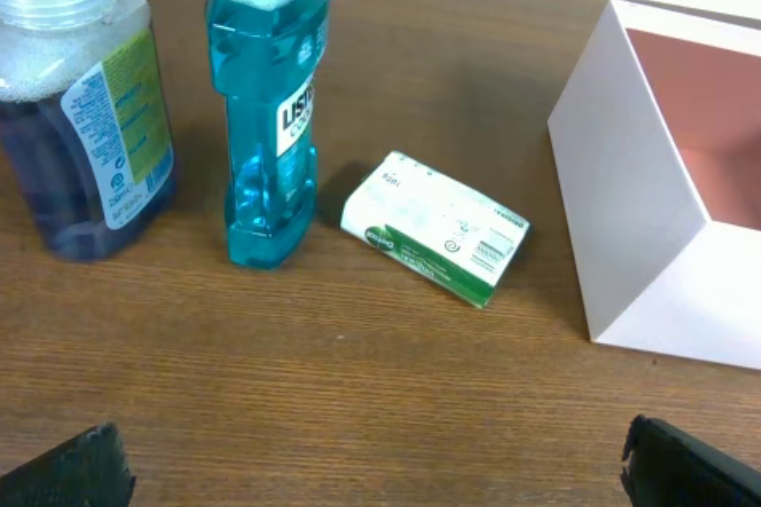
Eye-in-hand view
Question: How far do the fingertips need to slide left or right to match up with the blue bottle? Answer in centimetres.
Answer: 3.8 left

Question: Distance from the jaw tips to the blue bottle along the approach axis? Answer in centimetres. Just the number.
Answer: 11.7

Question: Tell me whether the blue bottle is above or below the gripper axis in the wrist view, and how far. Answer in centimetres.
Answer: 7.3 up

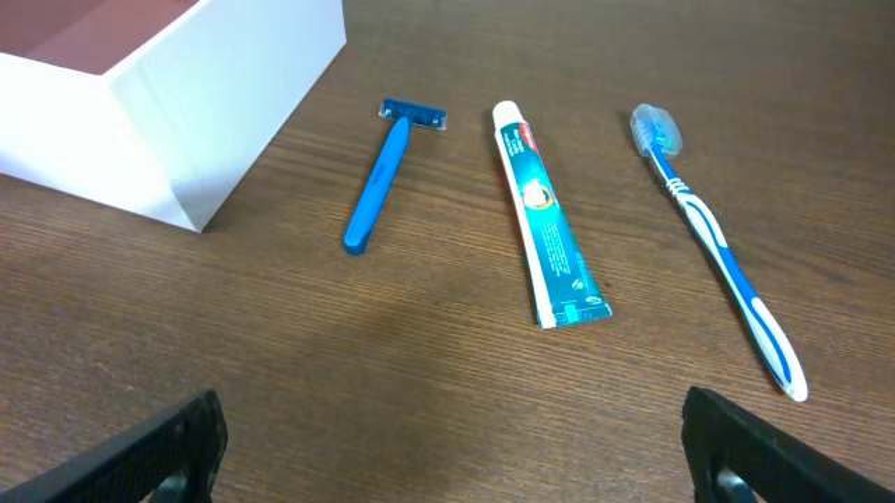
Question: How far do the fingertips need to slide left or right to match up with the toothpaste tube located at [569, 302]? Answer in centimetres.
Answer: 6.0 right

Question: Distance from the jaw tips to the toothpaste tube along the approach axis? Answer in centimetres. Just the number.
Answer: 11.5

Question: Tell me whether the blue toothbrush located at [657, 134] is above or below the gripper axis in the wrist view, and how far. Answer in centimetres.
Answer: 1.9 up

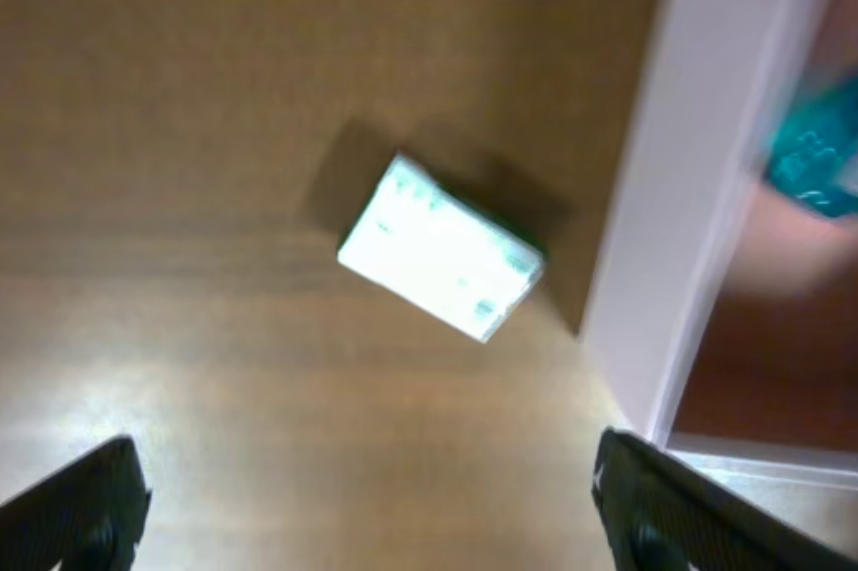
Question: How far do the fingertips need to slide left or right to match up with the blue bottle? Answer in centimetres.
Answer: 19.8 right

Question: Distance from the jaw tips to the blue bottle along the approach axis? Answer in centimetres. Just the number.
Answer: 15.9

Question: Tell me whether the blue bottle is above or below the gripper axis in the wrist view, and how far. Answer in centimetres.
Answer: 1.9 up

